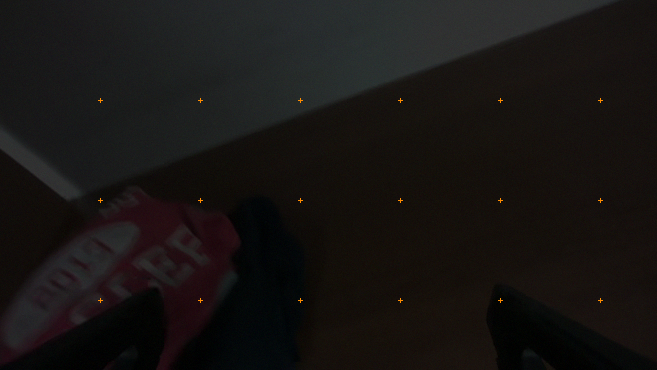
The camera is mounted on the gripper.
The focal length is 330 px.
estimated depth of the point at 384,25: 57 centimetres
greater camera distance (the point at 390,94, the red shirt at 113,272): the point at 390,94
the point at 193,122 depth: 64 centimetres
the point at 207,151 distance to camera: 66 centimetres
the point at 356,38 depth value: 57 centimetres
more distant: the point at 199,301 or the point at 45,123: the point at 45,123
